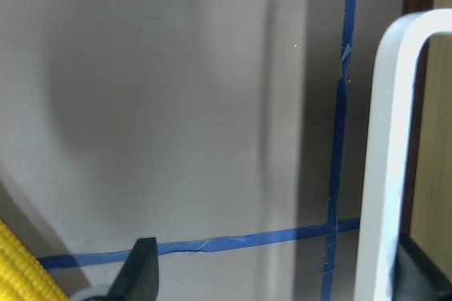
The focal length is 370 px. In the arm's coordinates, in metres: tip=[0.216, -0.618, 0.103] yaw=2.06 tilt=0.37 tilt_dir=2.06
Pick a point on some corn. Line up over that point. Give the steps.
Corn: pixel (14, 276)
Spot straight below the gripper: (202, 177)
Gap right in the image ~ -0.111 m
Gap up in the image ~ -0.028 m
Image right, in the arm's axes = (cos(yaw), sin(yaw)) = (cos(2.06), sin(2.06)) = (-0.470, 0.883)
Image up, in the arm's axes = (-sin(yaw), cos(yaw)) = (-0.883, -0.470)
Move = gap right * image right + gap up * image up = -0.111 * (-0.470, 0.883) + (-0.028) * (-0.883, -0.470) = (0.077, -0.085) m
Target = tip + move = (0.216, -0.618) + (0.077, -0.085) = (0.293, -0.703) m
Length of the move = sqrt(0.077**2 + (-0.085)**2) = 0.115 m
Lined up before moving (within 0.02 m)? 0.115 >= 0.02, so no
